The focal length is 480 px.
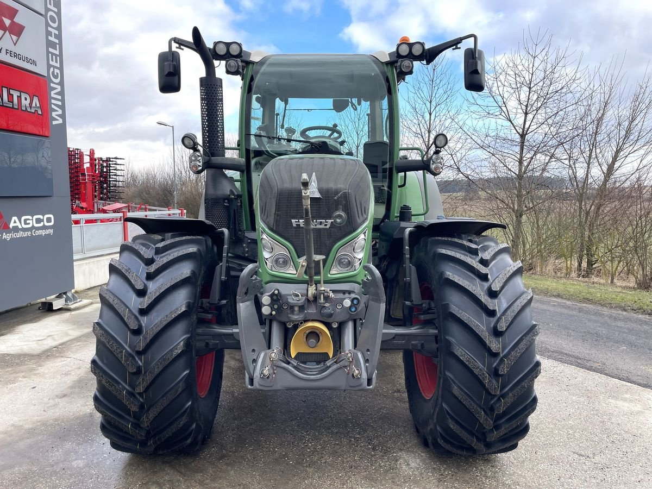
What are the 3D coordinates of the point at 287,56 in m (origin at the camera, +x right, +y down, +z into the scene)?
(-0.31, -1.50, 3.80)

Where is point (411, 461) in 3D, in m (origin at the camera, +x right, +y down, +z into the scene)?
(0.49, 1.24, 2.73)

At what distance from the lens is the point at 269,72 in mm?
3695

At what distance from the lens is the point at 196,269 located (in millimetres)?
2658

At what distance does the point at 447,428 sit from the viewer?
252 cm

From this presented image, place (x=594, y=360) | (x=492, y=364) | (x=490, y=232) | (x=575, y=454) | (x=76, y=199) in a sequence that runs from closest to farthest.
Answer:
(x=492, y=364) → (x=575, y=454) → (x=594, y=360) → (x=490, y=232) → (x=76, y=199)

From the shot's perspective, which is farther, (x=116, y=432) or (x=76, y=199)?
(x=76, y=199)

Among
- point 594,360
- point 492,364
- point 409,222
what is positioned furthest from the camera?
point 594,360

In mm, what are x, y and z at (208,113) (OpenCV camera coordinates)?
(-899, -1003, 3646)

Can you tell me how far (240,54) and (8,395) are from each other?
326 cm

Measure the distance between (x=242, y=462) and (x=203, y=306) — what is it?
0.92m

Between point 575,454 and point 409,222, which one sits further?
point 409,222

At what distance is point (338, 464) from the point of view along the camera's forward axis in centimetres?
270

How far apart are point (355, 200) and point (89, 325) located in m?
4.82

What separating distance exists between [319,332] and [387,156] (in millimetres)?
1731

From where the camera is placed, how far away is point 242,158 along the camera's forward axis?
3703mm

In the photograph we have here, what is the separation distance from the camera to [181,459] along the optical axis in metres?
2.72

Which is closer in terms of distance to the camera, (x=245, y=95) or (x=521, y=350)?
(x=521, y=350)

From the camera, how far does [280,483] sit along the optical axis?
8.22 feet

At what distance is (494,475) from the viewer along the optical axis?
2.60m

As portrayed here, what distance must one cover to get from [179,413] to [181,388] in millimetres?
146

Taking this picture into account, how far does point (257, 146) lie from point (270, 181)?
946 millimetres

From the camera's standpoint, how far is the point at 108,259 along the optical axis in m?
9.20
